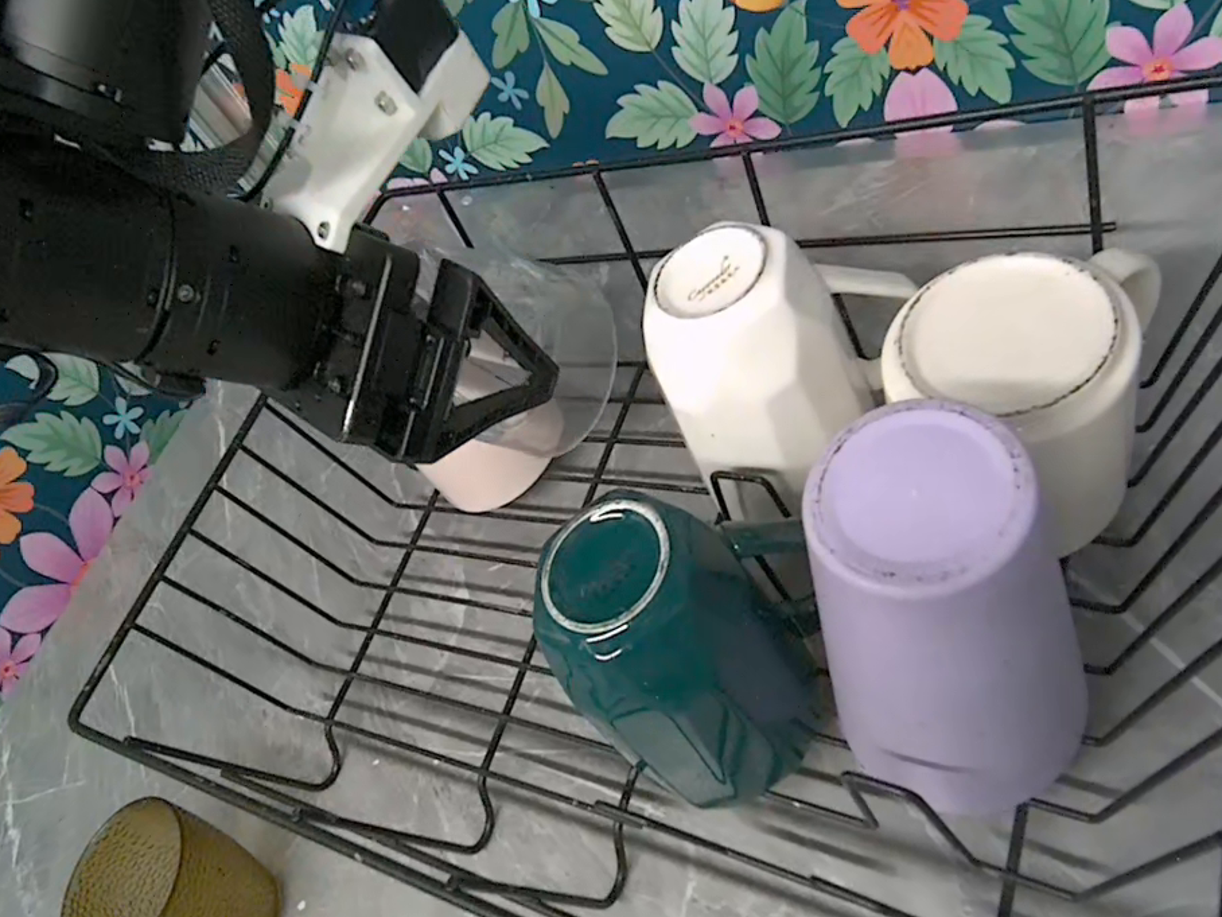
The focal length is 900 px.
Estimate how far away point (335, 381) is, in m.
0.300
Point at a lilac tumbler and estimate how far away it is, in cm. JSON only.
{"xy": [958, 675], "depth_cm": 25.7}
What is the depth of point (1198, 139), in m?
0.448
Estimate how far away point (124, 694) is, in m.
0.619
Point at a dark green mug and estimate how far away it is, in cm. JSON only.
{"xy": [672, 647], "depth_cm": 28.9}
